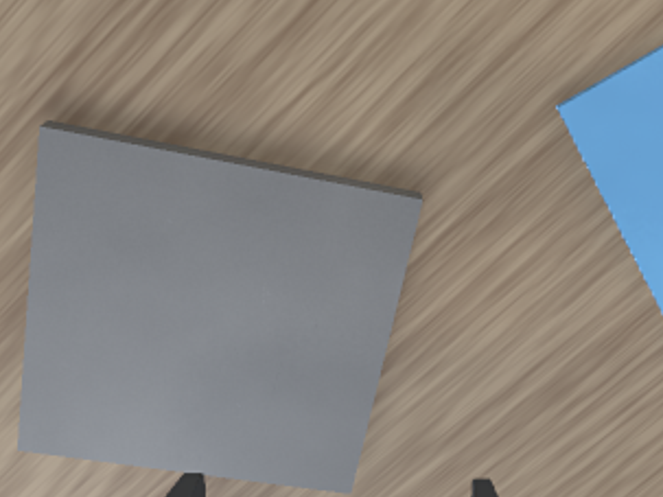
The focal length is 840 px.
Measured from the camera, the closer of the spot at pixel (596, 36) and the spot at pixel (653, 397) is the spot at pixel (596, 36).
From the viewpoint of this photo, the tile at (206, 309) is 212 mm away.
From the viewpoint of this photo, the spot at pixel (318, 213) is 202 mm away.
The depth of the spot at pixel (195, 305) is 212 mm.
